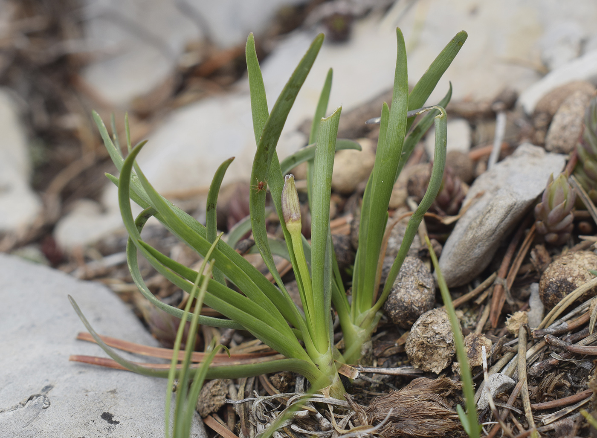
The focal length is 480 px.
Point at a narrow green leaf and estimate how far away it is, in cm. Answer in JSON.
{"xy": [383, 181], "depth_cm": 8.4}
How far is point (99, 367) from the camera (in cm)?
10.1
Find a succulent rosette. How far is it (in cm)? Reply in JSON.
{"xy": [556, 210], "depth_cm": 9.6}
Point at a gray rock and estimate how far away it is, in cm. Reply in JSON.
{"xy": [495, 210], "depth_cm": 9.7}
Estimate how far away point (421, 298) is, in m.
0.094
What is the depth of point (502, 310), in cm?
10.0
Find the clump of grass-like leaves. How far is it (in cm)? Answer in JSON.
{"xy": [304, 255], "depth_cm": 9.0}
